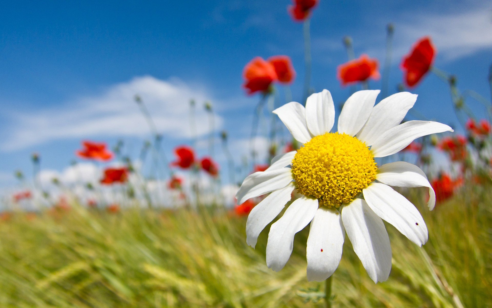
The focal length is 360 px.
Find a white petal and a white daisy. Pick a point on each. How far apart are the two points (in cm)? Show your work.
White petal: pixel (368, 239), depth ≈ 6.4 cm
White daisy: pixel (341, 183), depth ≈ 7.0 cm
Offset in the image plane ≈ 1.0 cm
Depth offset = 7.0 - 6.4 = 0.6 cm
Total distance = sqrt(offset in the image plane^2 + depth offset^2) = sqrt(1.0^2 + 0.6^2) = 1.2 cm
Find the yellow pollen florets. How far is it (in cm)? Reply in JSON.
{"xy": [333, 168], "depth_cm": 7.1}
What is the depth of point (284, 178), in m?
0.077
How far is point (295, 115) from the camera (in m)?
0.084
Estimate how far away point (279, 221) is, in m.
0.068
